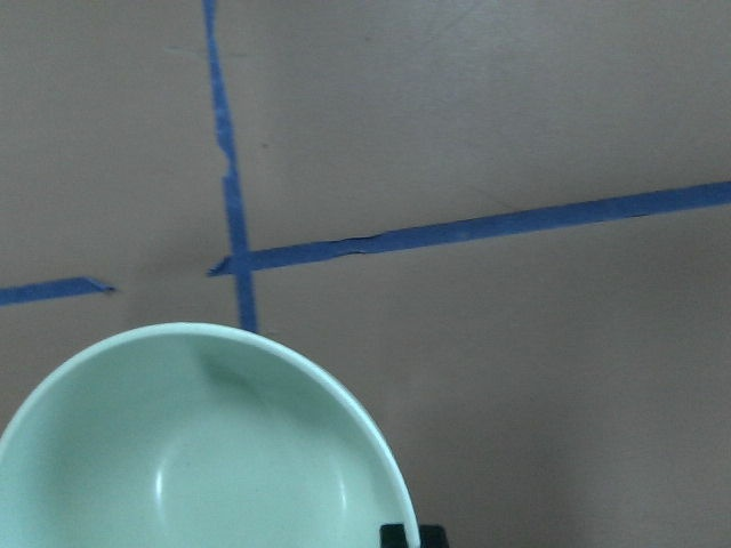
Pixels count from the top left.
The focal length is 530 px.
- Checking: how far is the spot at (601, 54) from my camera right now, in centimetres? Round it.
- Roughly 24 cm
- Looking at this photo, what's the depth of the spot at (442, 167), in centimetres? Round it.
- Roughly 25 cm
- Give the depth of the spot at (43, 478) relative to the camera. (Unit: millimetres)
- Roughly 181 mm
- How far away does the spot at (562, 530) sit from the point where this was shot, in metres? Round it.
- Roughly 0.24 m
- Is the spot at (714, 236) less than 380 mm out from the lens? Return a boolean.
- True
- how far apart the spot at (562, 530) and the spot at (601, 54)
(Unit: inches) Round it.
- Roughly 9 in
